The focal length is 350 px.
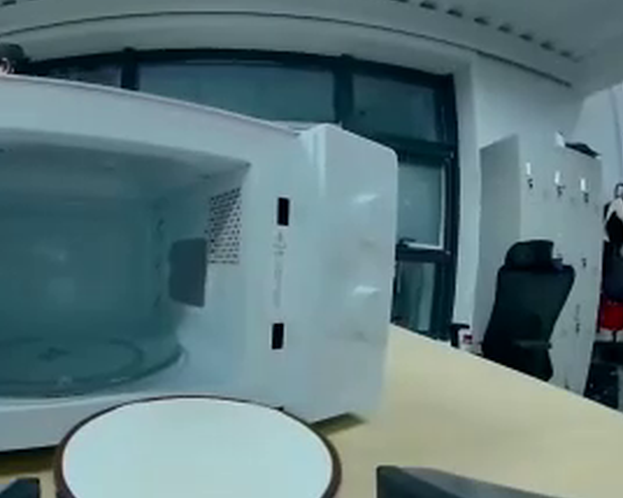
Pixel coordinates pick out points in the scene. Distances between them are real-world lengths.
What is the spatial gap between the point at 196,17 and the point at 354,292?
2.758 meters

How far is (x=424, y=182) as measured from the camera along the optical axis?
2.875 metres

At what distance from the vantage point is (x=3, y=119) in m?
0.149

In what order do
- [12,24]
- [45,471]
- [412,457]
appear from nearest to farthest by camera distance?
1. [45,471]
2. [412,457]
3. [12,24]

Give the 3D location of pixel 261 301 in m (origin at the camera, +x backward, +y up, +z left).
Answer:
(-0.271, -0.040, 0.038)

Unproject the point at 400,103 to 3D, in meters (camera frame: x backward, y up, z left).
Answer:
(-2.905, 1.161, -0.742)

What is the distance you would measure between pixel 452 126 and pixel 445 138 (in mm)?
108

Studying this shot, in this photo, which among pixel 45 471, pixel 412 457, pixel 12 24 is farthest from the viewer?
pixel 12 24

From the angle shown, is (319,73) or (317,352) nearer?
(317,352)

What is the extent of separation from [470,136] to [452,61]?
0.601 metres

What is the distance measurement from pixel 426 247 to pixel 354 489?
8.835 feet

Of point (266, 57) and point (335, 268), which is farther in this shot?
point (266, 57)

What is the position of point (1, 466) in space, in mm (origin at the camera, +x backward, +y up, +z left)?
(-139, -139, 194)

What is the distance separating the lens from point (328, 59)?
2.814 meters

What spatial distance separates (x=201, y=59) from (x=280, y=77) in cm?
63.5

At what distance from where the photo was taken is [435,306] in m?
2.857

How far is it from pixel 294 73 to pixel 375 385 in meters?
2.880

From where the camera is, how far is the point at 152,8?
218.2cm

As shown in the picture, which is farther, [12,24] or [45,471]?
[12,24]

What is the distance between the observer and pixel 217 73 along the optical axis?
8.675 feet

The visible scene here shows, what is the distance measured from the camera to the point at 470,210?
8.851 feet

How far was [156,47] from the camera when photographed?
8.252 feet

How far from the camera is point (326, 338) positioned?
286 millimetres
